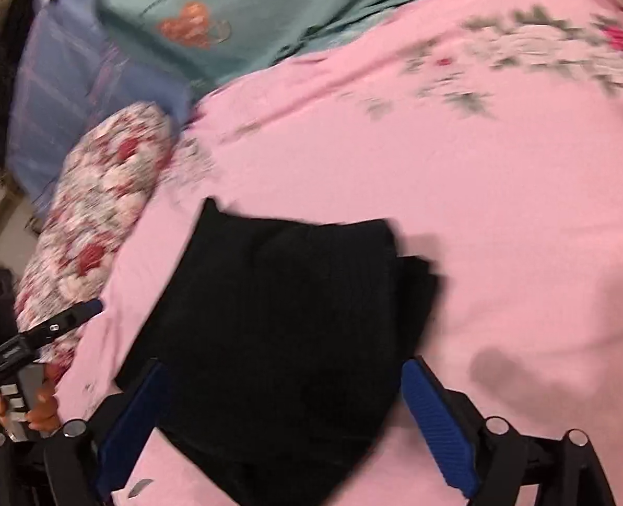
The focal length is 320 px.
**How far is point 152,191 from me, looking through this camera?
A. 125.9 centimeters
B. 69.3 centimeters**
B. 69.3 centimeters

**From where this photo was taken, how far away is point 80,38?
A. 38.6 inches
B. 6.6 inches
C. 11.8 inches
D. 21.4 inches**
D. 21.4 inches

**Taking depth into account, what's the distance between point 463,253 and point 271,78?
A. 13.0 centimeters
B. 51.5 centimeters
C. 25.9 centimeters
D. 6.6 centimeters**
B. 51.5 centimeters

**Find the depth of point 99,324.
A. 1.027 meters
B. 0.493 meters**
B. 0.493 meters

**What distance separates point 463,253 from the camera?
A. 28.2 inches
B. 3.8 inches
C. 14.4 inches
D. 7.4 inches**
D. 7.4 inches

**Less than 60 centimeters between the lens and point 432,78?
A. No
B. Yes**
B. Yes

